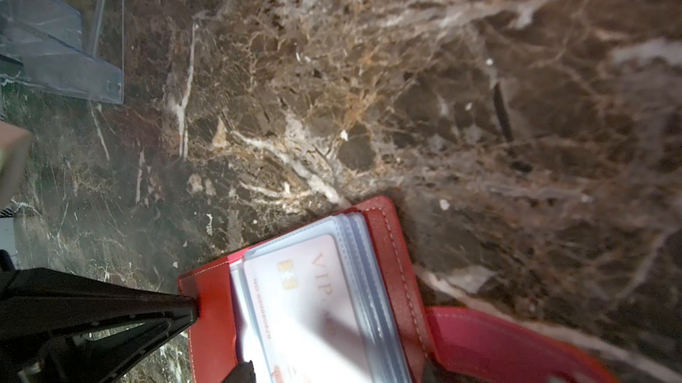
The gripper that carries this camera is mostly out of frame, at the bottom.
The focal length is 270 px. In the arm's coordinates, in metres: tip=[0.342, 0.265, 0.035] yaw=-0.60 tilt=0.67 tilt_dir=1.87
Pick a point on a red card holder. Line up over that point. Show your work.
Red card holder: at (480, 346)
Spot straight below the gripper: (350, 360)
Gap right in the picture ≈ 0.043 m
Gap up in the picture ≈ 0.013 m
Picture right, in the arm's axes = (cos(yaw), sin(yaw)) = (cos(-0.60), sin(-0.60)) = (0.825, -0.565)
Picture up, in the arm's axes = (-sin(yaw), cos(yaw)) = (0.565, 0.825)
Move = gap right × picture right + gap up × picture up = 0.043 × (0.825, -0.565) + 0.013 × (0.565, 0.825) = (0.043, -0.014) m
New position = tip + move = (0.342, 0.265) + (0.043, -0.014) = (0.385, 0.251) m
Distance to move = √(0.043² + (-0.014)²) = 0.045 m
Lined up to begin with (within 0.02 m)? 0.045 ≥ 0.02, so no
